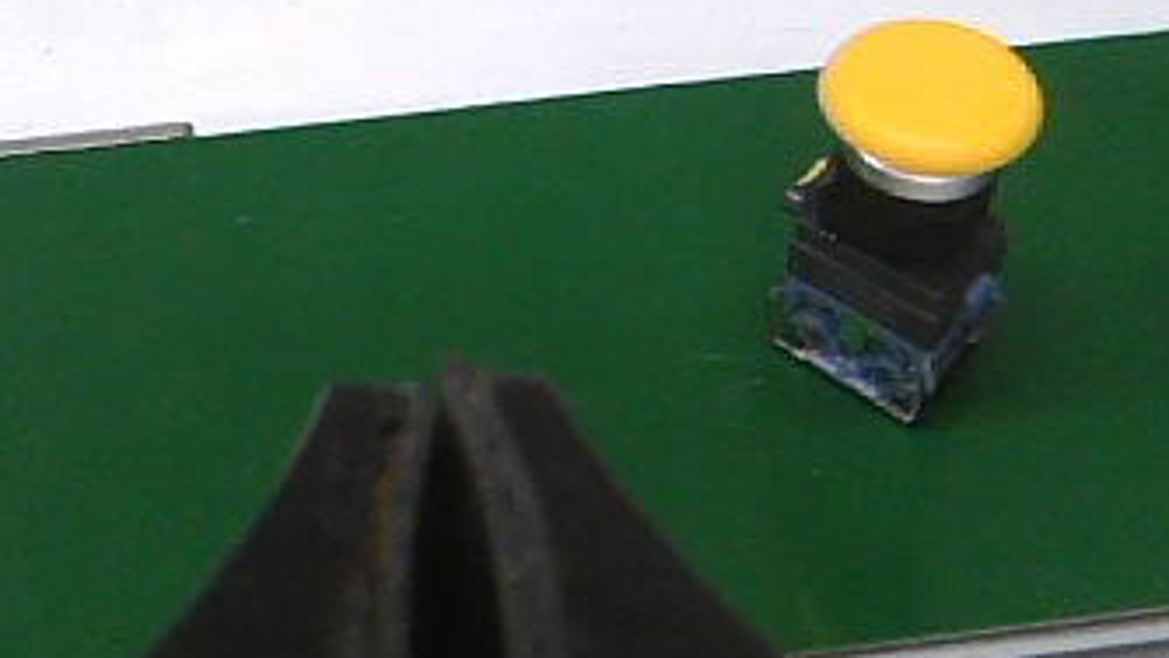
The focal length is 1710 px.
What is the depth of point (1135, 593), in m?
0.314
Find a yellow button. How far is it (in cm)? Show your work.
Pixel: (929, 96)
Edges: (820, 99), (1041, 99)
Size in pixels = 1041 − 820 = 221 px
True size ≈ 3.8 cm
Depth = focal length × true size ÷ size in pixels = 1710 × 3.8 ÷ 221 = 29.4 cm
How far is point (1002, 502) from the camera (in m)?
0.329
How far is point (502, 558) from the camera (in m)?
0.091
